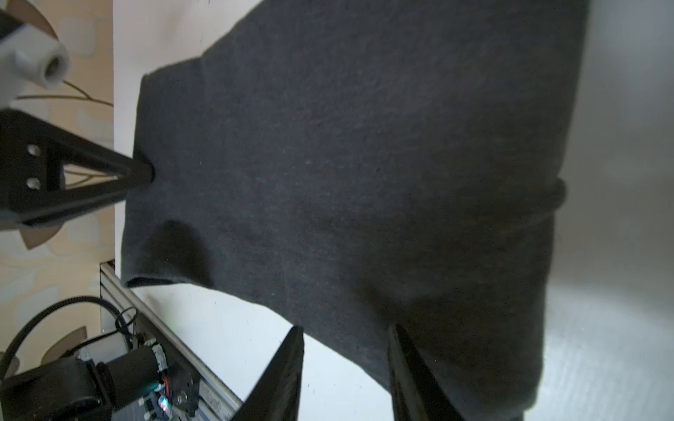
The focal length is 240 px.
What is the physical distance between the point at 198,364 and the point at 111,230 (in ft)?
1.43

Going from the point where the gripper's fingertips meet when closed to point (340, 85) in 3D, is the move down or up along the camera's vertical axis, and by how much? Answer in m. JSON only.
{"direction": "up", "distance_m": 0.100}

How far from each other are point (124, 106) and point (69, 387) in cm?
36.8

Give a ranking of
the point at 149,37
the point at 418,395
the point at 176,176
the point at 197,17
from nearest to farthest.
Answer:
the point at 418,395, the point at 176,176, the point at 197,17, the point at 149,37

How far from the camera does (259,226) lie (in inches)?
5.85

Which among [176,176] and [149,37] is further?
[149,37]

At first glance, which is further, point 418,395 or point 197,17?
point 197,17

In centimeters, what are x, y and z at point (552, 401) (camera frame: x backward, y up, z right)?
(-12.8, -10.0, 11.4)

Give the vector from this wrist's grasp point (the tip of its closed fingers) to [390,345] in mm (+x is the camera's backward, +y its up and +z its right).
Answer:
(9, 3, 18)

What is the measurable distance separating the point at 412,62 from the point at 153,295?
1.614 ft

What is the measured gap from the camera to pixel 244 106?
0.457ft

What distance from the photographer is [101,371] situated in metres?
0.31

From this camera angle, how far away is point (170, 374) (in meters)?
0.35

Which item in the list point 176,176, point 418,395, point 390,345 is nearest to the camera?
point 418,395

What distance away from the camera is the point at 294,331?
82mm

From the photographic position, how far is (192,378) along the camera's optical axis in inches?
12.48

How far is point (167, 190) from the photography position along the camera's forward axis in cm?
19.4

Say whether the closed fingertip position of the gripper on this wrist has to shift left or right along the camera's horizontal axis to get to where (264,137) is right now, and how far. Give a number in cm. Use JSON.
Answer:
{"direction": "left", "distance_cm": 4.2}

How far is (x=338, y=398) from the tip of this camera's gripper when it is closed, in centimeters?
14.7

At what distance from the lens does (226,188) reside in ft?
0.53

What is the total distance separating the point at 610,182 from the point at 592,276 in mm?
45

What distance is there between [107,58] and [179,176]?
0.51 metres

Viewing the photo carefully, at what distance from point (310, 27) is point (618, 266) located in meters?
0.18

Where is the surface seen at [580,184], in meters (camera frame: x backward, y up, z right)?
(-0.118, 0.010, 0.119)

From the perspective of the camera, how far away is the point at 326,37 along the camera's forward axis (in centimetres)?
10.4

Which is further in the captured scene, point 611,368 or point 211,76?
point 211,76

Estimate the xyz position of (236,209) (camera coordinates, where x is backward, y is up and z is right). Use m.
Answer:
(-0.159, -0.003, -0.072)
